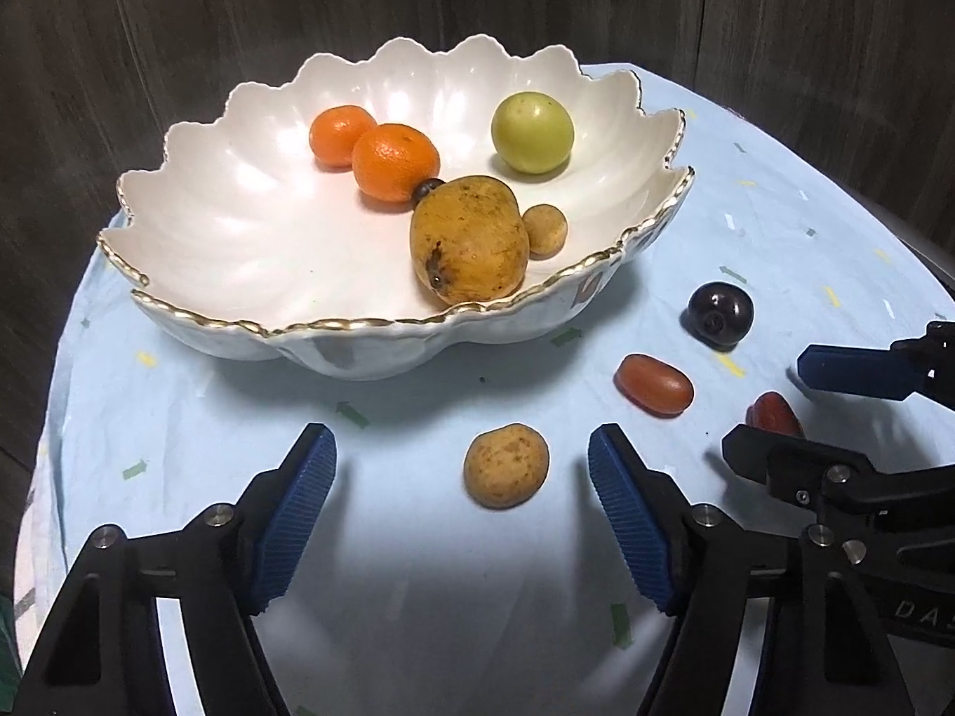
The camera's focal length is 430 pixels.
If the arm was aimed at the green fruit at (532, 132) but stopped at the dark plum, on which side of its target did it miss, left or right?
(A) right
(B) left
Answer:
A
After turning this image a quarter turn clockwise, is the dark plum below or above the green fruit at (532, 132)?
(A) above
(B) below
Answer:
B
If you spun the picture half a turn, which of the large yellow-brown fruit at (471, 241) or the green fruit at (532, 132) would sit higher in the frame?
(A) the green fruit
(B) the large yellow-brown fruit
Answer:
B
